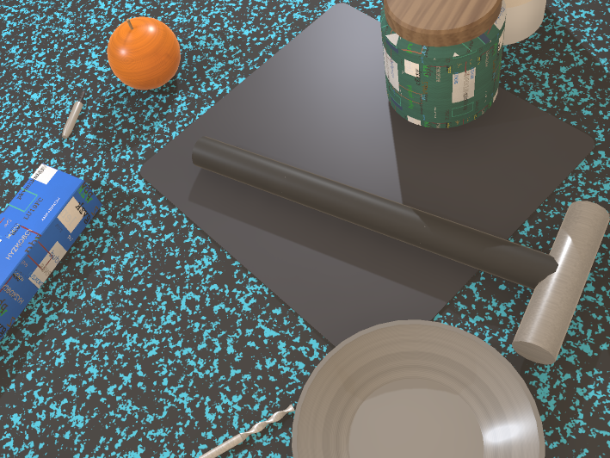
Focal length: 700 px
the plug seen at (73, 116) / the hammer seen at (443, 238) distance ... 13.7 inches
point-to-point distance point (437, 39)–point (419, 79) ... 1.6 inches
farther from lens, point (542, 240) or the plug seen at (73, 116) ... the plug seen at (73, 116)
